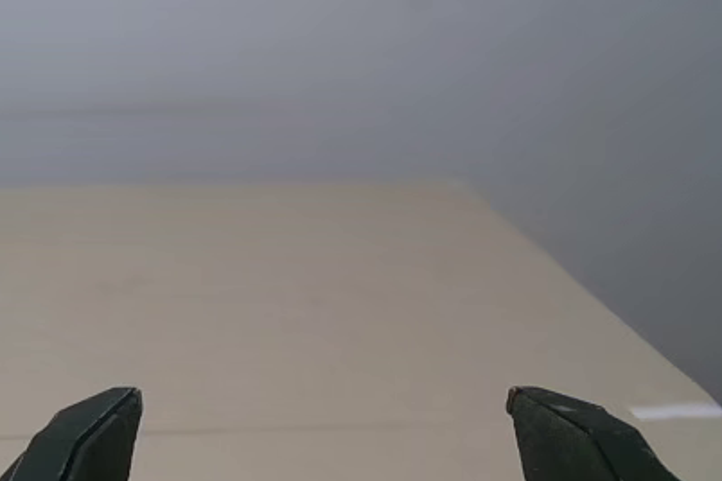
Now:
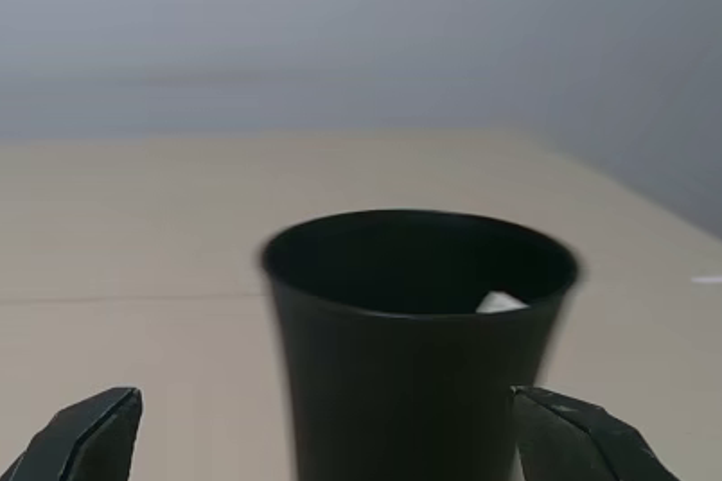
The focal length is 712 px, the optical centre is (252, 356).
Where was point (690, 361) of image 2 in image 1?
out of view
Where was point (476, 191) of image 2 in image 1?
[419, 278]
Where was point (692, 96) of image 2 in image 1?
[632, 147]
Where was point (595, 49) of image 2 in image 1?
[538, 102]
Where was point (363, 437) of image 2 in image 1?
out of view
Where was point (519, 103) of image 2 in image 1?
[465, 153]
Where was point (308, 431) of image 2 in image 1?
out of view
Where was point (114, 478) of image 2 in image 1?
on the gripper
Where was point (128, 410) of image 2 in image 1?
on the gripper
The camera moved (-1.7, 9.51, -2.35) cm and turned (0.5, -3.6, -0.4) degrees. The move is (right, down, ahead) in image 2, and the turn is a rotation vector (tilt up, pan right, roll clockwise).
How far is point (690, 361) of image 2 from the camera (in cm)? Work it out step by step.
Same point in image 1: out of view, so can't triangulate
Depth ~ 37.8 cm
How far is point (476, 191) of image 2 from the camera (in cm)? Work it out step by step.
Same point in image 1: (419, 278)
Lens distortion: small
Corrected for the turn = (419, 278) rotated by (-0.5, 3.6, 0.4) degrees = (467, 284)
Shift in y = 284 - 191 = 93 px
Pixels from centre = 284 - 356 = -72 px
Depth = (focal length * move down - pixels from centre * move ahead) / shift = (712 * 9.51 - (-72) * (-2.35)) / 93 = (6771.12 - 169.2) / 93 = 6601.92 / 93 = 71.0 cm
